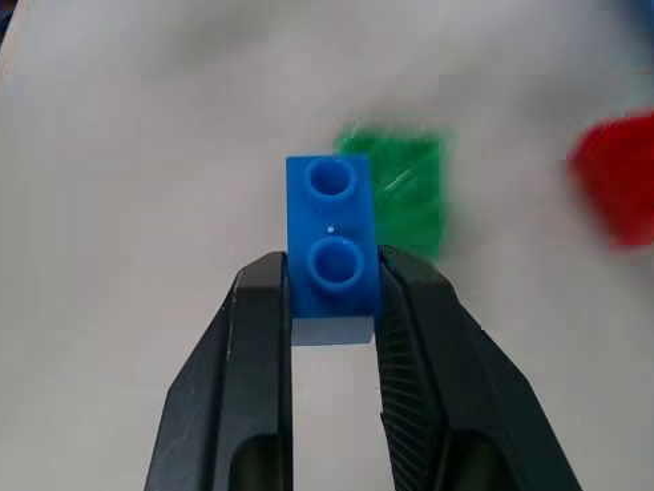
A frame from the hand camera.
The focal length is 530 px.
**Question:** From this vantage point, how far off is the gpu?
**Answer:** I can't find the gpu in this picture.

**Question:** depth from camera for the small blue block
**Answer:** 3.6 inches

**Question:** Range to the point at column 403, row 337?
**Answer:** 3.0 inches

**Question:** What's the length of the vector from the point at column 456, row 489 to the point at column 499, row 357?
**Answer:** 0.7 inches

